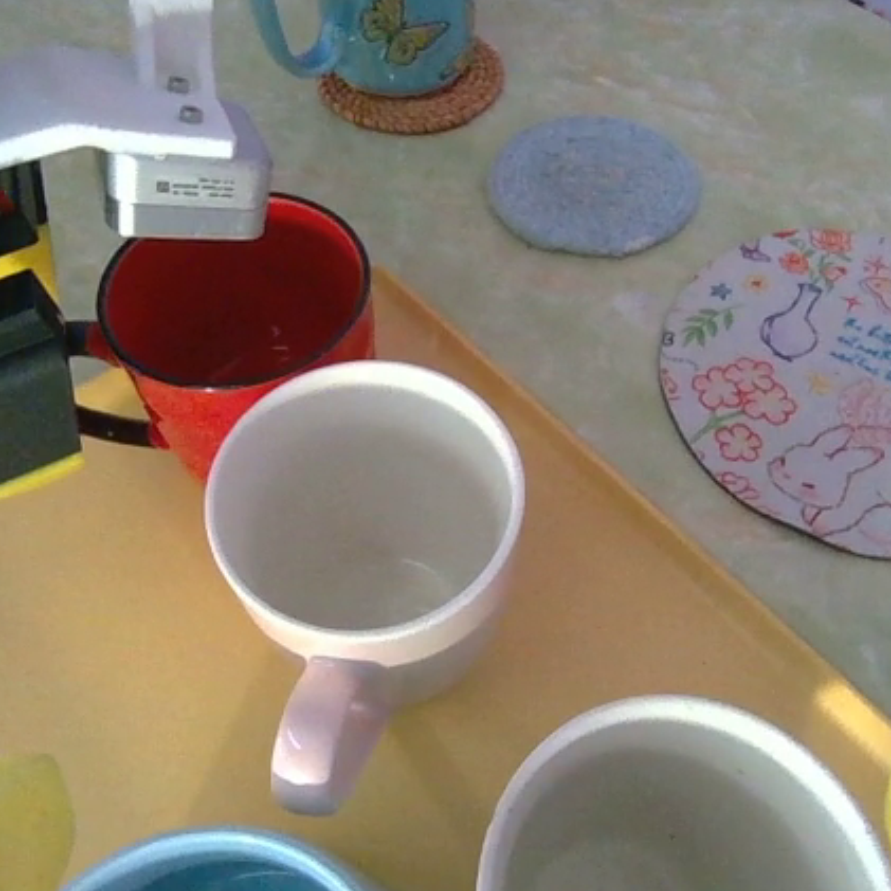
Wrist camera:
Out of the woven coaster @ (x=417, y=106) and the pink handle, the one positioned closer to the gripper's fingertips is the pink handle.
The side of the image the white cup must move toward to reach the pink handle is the left.
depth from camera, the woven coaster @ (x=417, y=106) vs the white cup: farther
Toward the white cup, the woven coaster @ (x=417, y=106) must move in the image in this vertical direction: down.
